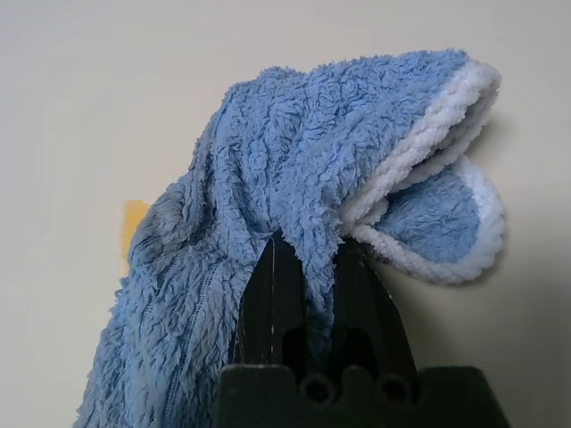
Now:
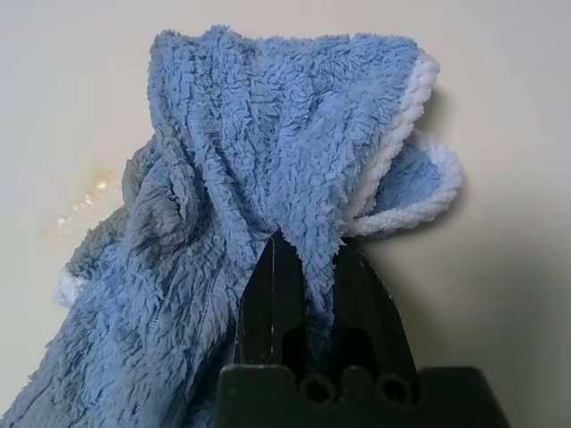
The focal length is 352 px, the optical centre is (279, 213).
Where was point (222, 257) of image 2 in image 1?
moved
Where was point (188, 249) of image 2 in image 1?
moved
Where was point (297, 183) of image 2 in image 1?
moved
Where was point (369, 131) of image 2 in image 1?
moved
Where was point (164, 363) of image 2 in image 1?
moved
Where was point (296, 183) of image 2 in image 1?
moved
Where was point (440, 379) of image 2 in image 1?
on the gripper
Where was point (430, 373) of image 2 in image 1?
on the gripper
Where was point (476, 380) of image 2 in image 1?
on the gripper
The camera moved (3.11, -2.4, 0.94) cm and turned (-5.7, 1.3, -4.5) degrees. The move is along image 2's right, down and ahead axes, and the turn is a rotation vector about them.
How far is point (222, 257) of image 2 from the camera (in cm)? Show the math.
In image 1: it moved, so can't triangulate
Estimated depth ≈ 11.2 cm
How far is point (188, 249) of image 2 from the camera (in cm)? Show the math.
In image 1: it moved, so can't triangulate
Estimated depth ≈ 11.2 cm
